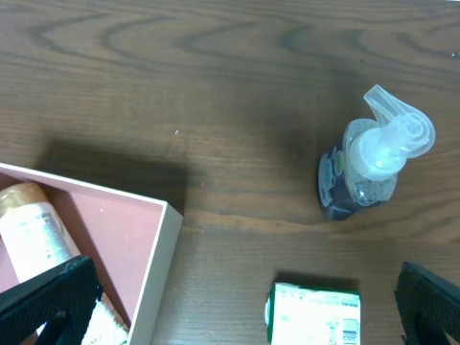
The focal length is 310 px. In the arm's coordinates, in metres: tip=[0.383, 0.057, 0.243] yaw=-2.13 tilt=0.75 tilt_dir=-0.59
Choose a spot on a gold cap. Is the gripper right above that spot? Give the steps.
Gold cap: pixel (22, 195)
Going straight down, the gripper lands at: (237, 278)
Error right in the image ~ -0.216 m
Error up in the image ~ 0.078 m
Image right, in the arm's axes = (cos(yaw), sin(yaw)) = (cos(-2.13), sin(-2.13)) = (-0.531, -0.848)
Image up, in the arm's axes = (-sin(yaw), cos(yaw)) = (0.848, -0.531)
Move = error right * image right + error up * image up = -0.216 * (-0.531, -0.848) + 0.078 * (0.848, -0.531) = (0.181, 0.142) m
New position = tip + move = (0.383, 0.057) + (0.181, 0.142) = (0.564, 0.199) m
Length of the move = sqrt(0.181**2 + 0.142**2) = 0.230 m
Lined up (within 0.02 m)? 0.230 >= 0.02, so no
